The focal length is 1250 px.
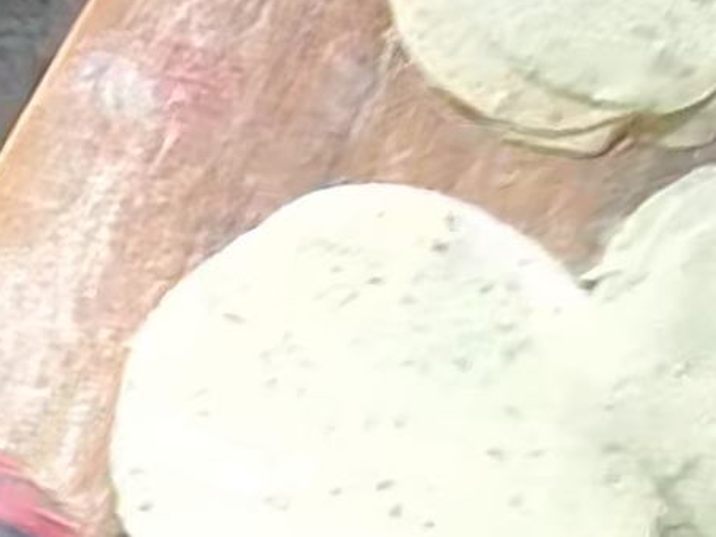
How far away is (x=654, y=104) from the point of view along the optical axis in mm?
448

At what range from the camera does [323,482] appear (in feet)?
1.22

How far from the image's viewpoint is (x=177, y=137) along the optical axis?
0.44 metres

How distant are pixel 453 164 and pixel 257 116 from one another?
0.07 metres

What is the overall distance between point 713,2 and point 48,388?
274mm

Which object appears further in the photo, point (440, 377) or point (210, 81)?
point (210, 81)

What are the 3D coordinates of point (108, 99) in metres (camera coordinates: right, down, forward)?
(-0.090, -0.061, 0.446)

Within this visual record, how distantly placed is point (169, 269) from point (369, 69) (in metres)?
0.11

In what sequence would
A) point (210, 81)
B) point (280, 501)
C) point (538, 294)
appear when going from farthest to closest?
point (210, 81) > point (538, 294) > point (280, 501)

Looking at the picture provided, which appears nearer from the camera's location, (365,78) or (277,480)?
(277,480)

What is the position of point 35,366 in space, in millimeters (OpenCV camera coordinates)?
(-103, 31, 392)

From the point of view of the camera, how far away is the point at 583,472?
377mm

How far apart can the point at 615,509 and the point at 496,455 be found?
3.8cm

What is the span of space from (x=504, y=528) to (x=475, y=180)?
5.11 inches

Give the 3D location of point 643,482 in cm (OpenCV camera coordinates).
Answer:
(8.5, 6.4, 37.9)

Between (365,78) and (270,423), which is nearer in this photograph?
(270,423)

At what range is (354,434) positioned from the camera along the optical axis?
38.1 cm

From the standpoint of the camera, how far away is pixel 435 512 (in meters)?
0.37

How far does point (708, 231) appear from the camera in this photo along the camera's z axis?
422 mm

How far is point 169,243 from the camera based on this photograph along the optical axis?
0.42m

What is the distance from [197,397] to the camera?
0.38 meters

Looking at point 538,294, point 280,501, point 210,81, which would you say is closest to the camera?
point 280,501

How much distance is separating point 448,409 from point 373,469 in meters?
0.03
